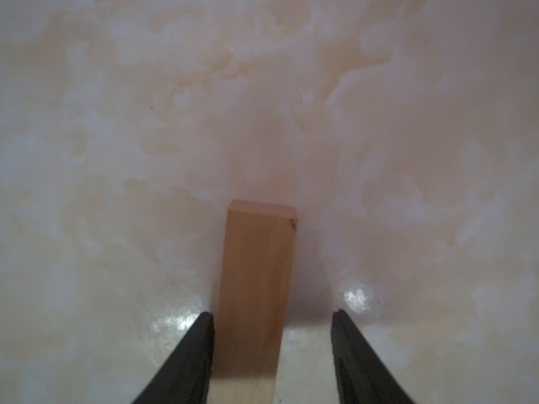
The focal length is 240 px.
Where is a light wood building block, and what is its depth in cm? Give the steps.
Location: (261, 226)
Opposite edges: (218, 301), (286, 309)
Size in the image = √((286 - 218)² + (309 - 301)²) = 68 px
Physical size ≈ 2.4 cm
Depth = focal length × physical size / size in the image = 240 × 2.4 / 68 = 8.5 cm
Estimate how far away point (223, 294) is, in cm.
8.4
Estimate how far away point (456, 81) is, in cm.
8.8
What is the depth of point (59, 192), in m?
0.091
